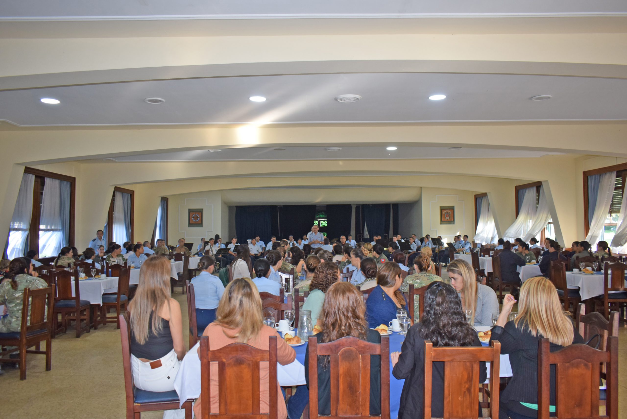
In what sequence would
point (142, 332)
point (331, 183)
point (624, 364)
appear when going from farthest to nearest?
point (331, 183) → point (624, 364) → point (142, 332)

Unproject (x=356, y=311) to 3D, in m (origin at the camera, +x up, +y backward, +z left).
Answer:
(-0.59, -2.81, -0.25)

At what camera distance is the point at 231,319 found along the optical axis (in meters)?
2.80

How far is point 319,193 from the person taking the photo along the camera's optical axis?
704 inches

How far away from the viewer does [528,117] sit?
6.72m

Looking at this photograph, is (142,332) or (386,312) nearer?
(142,332)

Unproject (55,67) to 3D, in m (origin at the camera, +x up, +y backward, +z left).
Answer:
(1.18, -4.04, 2.14)

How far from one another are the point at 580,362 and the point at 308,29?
9.49 feet

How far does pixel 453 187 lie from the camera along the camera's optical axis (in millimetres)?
14562

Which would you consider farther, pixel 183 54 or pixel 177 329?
pixel 183 54

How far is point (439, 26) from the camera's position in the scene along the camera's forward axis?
3.73 metres

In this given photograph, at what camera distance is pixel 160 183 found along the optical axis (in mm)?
14852

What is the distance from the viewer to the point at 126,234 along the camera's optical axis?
13562 millimetres

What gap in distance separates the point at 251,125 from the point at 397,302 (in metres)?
4.14

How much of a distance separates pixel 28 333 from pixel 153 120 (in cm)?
326

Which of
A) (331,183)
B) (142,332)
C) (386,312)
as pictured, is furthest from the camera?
(331,183)

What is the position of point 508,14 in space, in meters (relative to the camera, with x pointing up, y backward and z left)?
(1.39, -3.47, -1.39)

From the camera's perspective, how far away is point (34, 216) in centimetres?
955

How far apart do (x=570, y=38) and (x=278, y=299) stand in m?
3.23

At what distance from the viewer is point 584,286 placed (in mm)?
7105

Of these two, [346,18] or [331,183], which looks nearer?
[346,18]

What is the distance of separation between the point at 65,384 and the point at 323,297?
274cm

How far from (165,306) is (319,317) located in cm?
101
